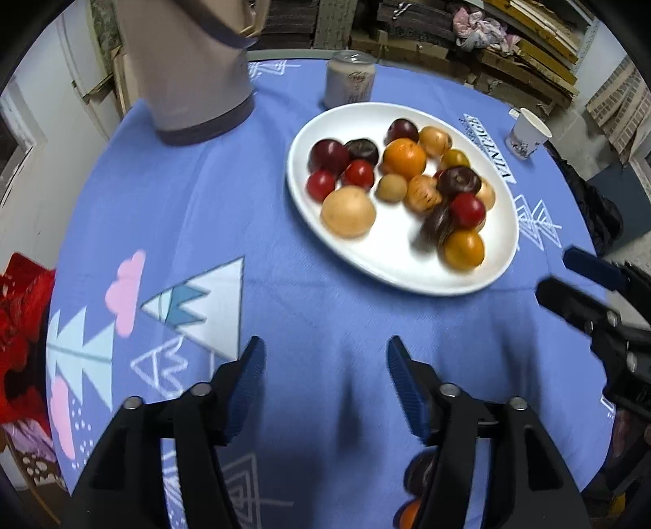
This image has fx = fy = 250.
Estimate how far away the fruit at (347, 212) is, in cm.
20.2
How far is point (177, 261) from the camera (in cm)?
20.6
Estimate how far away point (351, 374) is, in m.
0.185
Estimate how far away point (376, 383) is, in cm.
18.4
